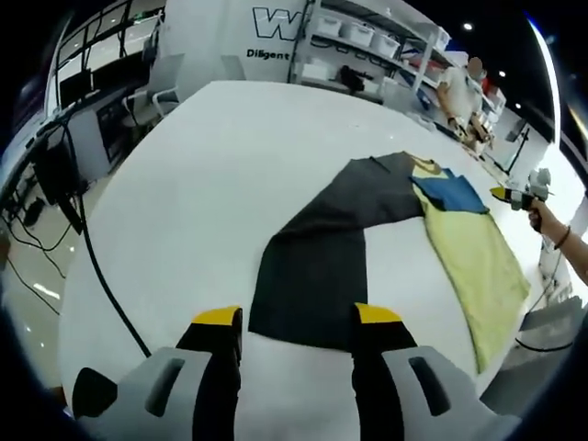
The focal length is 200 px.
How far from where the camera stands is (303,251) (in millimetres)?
167

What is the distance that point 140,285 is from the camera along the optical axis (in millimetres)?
112

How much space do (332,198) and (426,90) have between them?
3.660 metres

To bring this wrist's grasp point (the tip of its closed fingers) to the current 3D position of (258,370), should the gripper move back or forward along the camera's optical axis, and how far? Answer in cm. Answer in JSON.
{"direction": "back", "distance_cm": 2.7}

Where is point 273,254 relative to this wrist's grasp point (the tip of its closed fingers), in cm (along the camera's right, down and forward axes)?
(-1.8, -2.3, 3.5)

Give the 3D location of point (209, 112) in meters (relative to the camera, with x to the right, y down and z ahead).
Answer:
(-0.208, -0.251, 0.368)

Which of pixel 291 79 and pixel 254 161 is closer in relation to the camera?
pixel 254 161

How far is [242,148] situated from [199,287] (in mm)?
213

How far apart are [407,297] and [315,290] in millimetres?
91

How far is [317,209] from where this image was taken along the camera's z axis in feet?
0.661

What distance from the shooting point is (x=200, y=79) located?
1.532m

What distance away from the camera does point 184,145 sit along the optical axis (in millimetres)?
254

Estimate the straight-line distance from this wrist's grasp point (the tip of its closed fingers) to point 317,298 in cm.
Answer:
2.5

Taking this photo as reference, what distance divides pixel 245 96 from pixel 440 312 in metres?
0.666

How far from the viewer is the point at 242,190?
0.677ft

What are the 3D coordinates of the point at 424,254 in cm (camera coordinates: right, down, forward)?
(14.7, 4.0, 19.2)

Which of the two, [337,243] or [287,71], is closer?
[337,243]

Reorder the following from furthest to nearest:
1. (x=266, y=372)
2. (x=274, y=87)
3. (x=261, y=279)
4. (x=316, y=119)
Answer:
(x=274, y=87)
(x=316, y=119)
(x=261, y=279)
(x=266, y=372)

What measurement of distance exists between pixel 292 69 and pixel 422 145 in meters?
2.209

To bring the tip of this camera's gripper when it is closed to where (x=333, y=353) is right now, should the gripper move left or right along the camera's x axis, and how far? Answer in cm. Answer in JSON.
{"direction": "right", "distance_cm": 2.7}

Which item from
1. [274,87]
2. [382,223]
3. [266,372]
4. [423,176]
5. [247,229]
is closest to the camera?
[266,372]

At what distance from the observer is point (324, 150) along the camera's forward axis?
311mm

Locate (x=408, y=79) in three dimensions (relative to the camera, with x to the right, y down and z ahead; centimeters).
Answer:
(174.3, -223.6, 210.7)

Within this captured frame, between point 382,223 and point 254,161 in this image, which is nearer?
point 382,223

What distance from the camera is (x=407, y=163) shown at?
1.168 ft

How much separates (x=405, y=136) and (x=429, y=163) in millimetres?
200

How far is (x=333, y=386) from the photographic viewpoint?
95 mm
